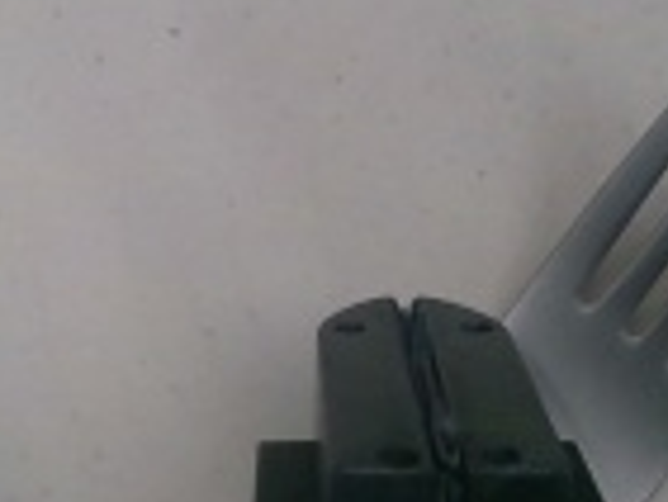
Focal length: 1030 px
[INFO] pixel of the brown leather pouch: not found
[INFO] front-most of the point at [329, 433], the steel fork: the point at [329, 433]
